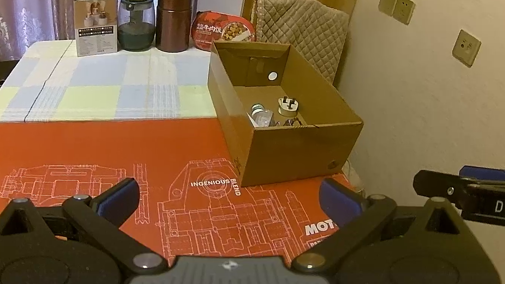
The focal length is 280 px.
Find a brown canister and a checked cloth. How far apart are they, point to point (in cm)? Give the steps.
Brown canister: pixel (174, 20), depth ≈ 81.6 cm
Checked cloth: pixel (106, 92), depth ≈ 64.8 cm
Difference in the image plane ≈ 27.1 cm
Depth difference = 81.6 - 64.8 = 16.8 cm
Straight-line distance = sqrt(difference in the image plane^2 + depth difference^2) = sqrt(27.1^2 + 16.8^2) = 31.9 cm
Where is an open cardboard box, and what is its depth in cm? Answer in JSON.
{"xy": [296, 150], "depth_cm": 45.1}
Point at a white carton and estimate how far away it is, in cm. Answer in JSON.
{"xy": [96, 23], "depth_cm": 73.0}
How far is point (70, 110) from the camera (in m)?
0.568
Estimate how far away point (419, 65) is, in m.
0.799
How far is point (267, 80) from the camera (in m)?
0.765
